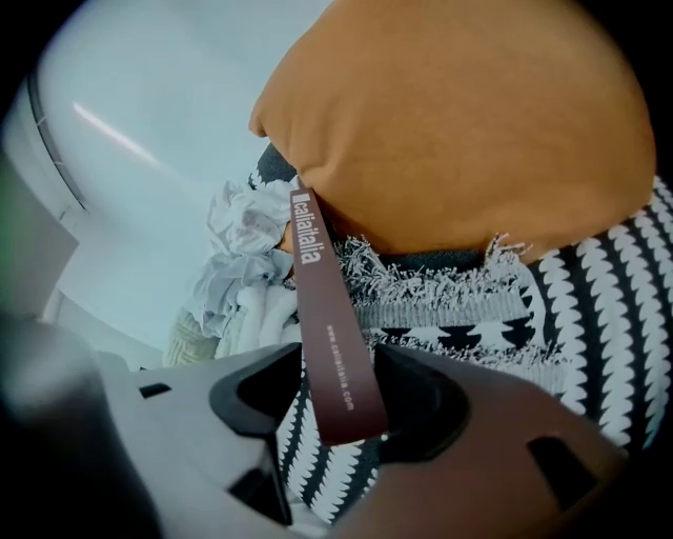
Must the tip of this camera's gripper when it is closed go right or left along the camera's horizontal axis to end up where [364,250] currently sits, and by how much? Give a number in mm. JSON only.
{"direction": "right", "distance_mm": 36}

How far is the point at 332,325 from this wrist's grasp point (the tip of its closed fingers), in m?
0.029

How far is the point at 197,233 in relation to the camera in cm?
60.1

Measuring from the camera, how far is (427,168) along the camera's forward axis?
9.4cm

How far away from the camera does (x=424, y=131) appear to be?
0.078 meters

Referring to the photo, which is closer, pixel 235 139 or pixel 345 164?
pixel 345 164

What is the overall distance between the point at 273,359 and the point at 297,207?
12.1 centimetres

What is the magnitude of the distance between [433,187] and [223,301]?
36.9 cm

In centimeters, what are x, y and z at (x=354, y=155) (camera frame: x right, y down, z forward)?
(1.3, -8.8, 11.1)

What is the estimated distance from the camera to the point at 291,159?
161 millimetres

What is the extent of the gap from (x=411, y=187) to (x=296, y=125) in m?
0.122

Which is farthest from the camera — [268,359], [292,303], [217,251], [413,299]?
[217,251]

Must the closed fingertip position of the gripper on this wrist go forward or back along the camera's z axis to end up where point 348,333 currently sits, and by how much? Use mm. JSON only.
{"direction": "back", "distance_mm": 25}

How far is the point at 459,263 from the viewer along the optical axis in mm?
120

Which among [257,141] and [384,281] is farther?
[257,141]

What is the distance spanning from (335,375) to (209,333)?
14.79 inches

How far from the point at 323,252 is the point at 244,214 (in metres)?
0.232

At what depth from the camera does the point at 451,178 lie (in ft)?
0.293

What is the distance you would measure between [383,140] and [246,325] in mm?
304

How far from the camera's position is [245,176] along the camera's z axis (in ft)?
1.219

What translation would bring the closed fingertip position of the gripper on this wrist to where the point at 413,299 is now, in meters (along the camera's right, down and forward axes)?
(0.079, -0.020, 0.036)

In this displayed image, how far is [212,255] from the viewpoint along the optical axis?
303 millimetres

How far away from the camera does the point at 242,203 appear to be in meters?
0.262

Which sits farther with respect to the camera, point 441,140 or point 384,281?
point 384,281

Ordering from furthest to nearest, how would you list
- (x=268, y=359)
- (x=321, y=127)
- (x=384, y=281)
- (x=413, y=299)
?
(x=384, y=281), (x=413, y=299), (x=321, y=127), (x=268, y=359)

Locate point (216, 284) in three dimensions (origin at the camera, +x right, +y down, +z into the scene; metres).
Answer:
(-0.237, 0.038, 0.260)

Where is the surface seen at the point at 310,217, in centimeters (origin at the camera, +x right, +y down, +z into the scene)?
(-2.4, -4.0, 12.9)
